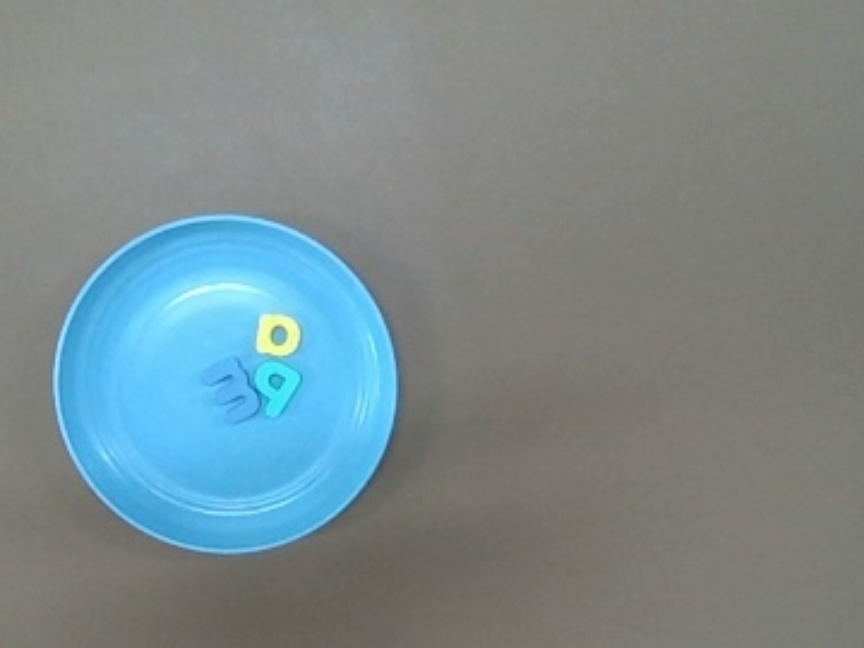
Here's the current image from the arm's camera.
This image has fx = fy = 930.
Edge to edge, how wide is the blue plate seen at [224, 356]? Roughly 19.6 cm
